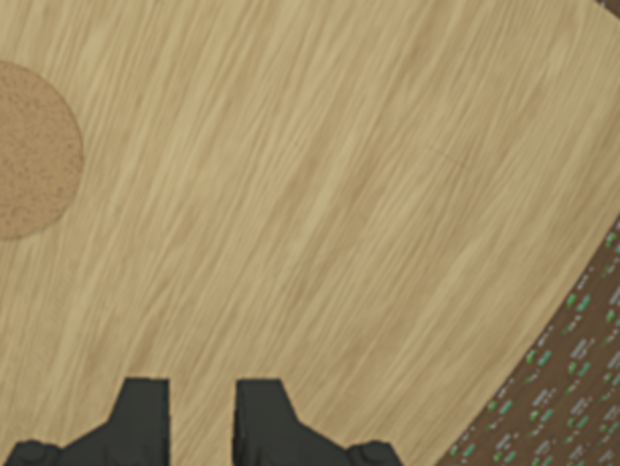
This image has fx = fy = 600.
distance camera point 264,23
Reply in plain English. 24.5 cm or so.
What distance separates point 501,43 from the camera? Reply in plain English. It's about 27.0 cm away.
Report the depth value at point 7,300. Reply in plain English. Depth: 28.6 cm.
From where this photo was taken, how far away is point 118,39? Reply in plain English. Estimated at 23.5 cm.
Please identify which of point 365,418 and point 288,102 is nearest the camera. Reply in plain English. Point 288,102 is closer to the camera.
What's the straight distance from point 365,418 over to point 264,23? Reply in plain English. That's roughly 25.3 cm.
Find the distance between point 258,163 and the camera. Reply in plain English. It's 27.6 cm away.
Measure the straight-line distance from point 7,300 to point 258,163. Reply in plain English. Just about 15.3 cm.
